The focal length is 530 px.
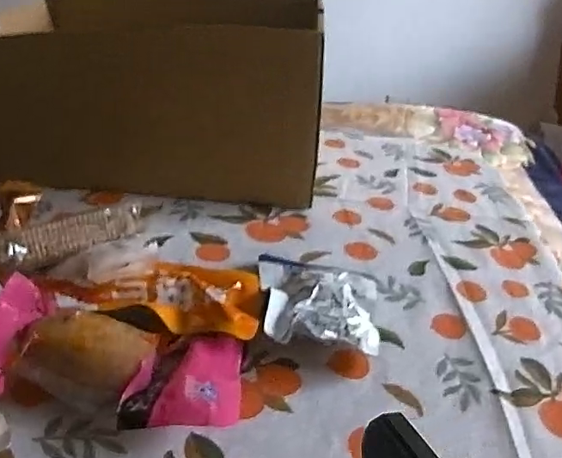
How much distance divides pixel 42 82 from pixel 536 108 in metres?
2.220

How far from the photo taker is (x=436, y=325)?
27.2cm

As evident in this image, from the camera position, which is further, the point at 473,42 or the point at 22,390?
the point at 473,42

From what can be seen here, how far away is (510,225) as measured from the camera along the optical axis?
0.374 m

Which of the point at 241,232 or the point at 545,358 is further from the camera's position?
the point at 241,232

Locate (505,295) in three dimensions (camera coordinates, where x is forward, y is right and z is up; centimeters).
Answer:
(30.0, 13.9, -3.7)

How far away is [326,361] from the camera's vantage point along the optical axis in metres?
0.243

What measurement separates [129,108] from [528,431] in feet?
0.981

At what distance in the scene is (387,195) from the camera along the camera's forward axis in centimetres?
39.8

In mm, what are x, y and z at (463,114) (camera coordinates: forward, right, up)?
(1350, 504, 302)

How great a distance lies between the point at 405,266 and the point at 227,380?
15.5 cm

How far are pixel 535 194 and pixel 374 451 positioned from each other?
1.086 m

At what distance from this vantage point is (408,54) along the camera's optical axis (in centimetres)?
202.1

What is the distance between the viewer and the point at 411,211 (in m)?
0.378

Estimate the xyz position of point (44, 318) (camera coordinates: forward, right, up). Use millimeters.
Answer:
(193, -93, -36)

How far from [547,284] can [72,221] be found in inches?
11.78

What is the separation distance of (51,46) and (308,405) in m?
0.269

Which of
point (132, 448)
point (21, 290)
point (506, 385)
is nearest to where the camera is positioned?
point (132, 448)

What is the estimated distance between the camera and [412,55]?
6.627 feet

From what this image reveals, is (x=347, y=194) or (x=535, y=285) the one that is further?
(x=347, y=194)

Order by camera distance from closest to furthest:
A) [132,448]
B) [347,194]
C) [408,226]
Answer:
[132,448]
[408,226]
[347,194]

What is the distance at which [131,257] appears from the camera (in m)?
0.241

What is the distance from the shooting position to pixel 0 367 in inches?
7.05
